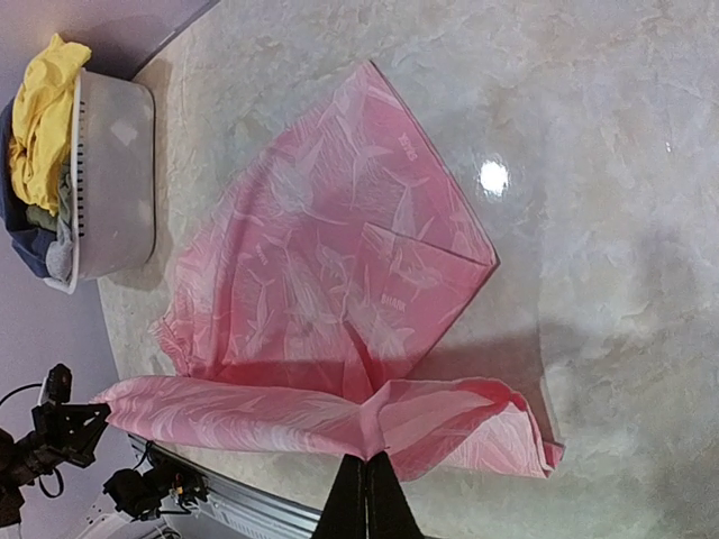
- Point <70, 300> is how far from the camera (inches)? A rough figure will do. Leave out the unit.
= 26
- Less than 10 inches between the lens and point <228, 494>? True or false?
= False
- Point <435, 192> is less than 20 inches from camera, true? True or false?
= True
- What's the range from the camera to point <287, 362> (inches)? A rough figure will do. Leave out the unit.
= 16
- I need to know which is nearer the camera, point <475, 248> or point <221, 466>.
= point <475, 248>
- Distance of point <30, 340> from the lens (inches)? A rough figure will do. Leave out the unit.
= 23
